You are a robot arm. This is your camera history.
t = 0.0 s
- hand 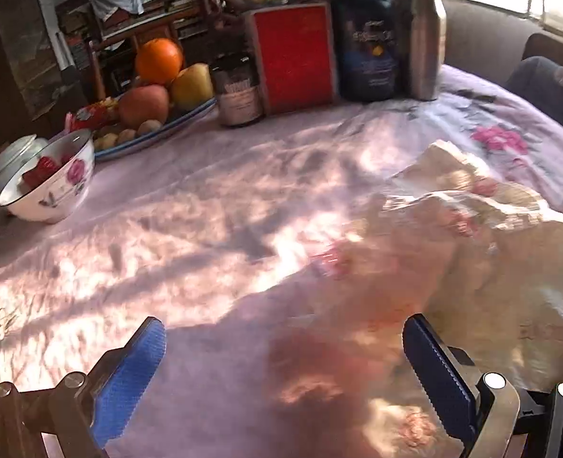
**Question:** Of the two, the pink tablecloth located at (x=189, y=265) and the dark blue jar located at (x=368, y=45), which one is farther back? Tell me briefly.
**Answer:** That's the dark blue jar.

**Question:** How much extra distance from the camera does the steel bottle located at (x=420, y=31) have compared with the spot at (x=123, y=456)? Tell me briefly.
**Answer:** Close to 7.5 inches.

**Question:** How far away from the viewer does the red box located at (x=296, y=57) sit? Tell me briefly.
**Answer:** It's 12.4 inches away.

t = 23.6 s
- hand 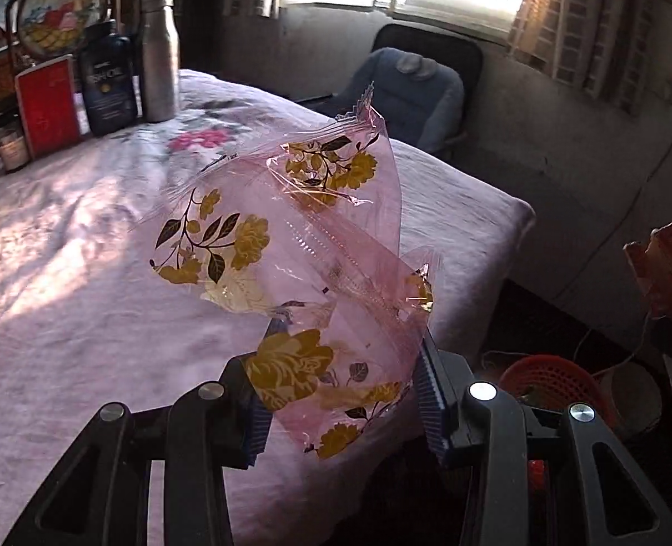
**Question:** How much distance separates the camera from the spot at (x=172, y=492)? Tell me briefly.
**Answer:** Roughly 2.0 inches from the viewpoint.

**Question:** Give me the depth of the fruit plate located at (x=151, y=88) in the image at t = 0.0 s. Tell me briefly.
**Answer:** 14.2 inches.

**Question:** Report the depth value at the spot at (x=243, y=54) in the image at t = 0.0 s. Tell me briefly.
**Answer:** The camera is 12.1 inches from the spot at (x=243, y=54) in the image at t = 0.0 s.

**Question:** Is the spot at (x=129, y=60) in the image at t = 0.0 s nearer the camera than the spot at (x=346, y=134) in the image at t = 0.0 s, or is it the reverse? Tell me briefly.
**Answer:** It looks like the spot at (x=346, y=134) in the image at t = 0.0 s is nearer.

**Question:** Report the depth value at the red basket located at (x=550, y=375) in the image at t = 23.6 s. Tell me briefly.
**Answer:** Somewhere near 17.1 inches.

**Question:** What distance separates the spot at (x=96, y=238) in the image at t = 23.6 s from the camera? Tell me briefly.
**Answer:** It's roughly 9.8 inches from the lens.

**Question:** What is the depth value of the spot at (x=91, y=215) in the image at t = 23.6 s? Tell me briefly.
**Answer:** Estimated at 10.7 inches.

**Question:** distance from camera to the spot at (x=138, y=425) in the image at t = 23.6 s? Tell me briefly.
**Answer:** 2.8 inches or so.

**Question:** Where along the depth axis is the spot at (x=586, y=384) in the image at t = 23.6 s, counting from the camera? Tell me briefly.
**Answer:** 15.5 inches, roughly.

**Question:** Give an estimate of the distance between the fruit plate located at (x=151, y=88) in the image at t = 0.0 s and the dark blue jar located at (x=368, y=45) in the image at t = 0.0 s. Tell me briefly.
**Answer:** roughly 11.9 inches

